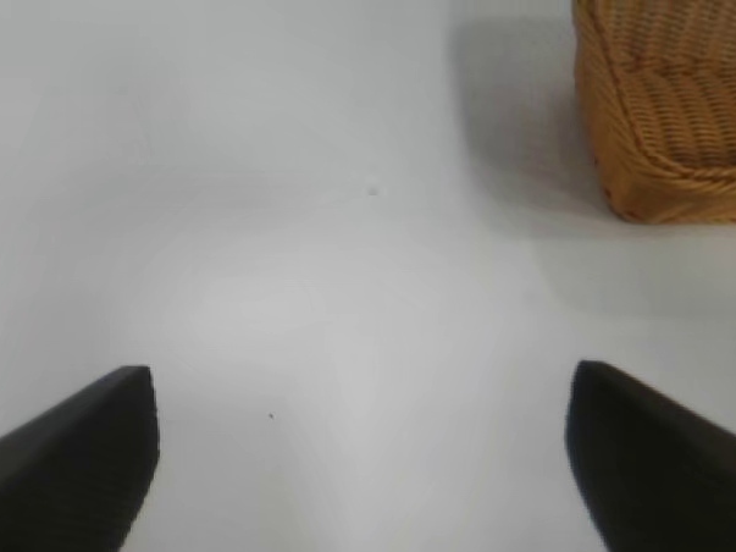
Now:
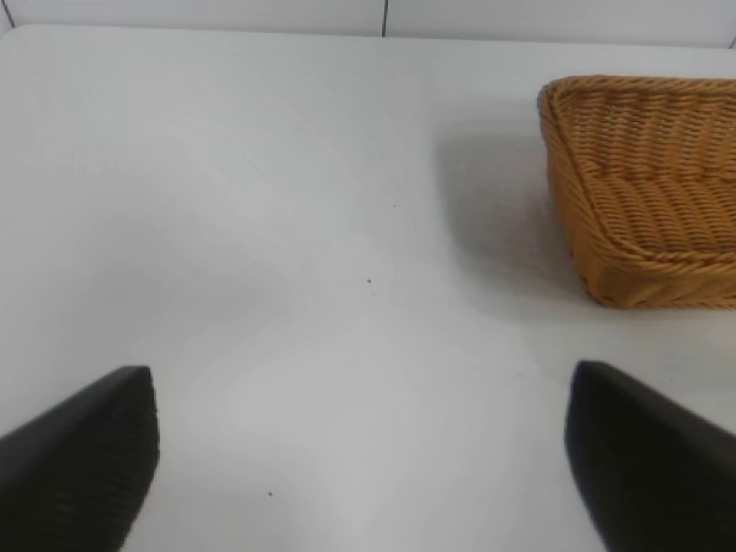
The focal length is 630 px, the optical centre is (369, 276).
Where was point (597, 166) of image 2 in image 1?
[630, 58]
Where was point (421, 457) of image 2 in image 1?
[424, 382]
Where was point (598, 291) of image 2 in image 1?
[622, 205]
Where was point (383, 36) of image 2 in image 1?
out of view
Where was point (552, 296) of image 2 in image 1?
[570, 208]
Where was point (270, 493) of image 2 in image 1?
[271, 415]
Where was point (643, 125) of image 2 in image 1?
[689, 9]
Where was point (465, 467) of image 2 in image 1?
[470, 393]
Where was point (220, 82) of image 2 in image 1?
out of view
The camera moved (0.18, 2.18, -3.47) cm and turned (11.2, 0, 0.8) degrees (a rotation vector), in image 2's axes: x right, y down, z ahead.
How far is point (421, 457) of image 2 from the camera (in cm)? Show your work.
In image 1: (424, 382)
Lens distortion: small
Without the rotation = (424, 382) rotated by (-11.2, 0, -0.8) degrees = (429, 514)
Disparity in y = 514 - 457 = 57 px
Pixels from centre = 514 - 276 = 238 px
Depth = (focal length * move down - pixels from centre * move ahead) / disparity = (630 * 2.18 - 238 * (-3.47)) / 57 = (1373.4 - (-825.86)) / 57 = 2199.26 / 57 = 38.6 cm
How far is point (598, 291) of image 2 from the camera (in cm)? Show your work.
In image 1: (622, 205)
Lens distortion: small
Without the rotation = (622, 205) rotated by (-11.2, 0, -0.8) degrees = (621, 325)
Disparity in y = 325 - 291 = 34 px
Pixels from centre = 325 - 276 = 49 px
Depth = (focal length * move down - pixels from centre * move ahead) / disparity = (630 * 2.18 - 49 * (-3.47)) / 34 = (1373.4 - (-170.03)) / 34 = 1543.43 / 34 = 45.4 cm
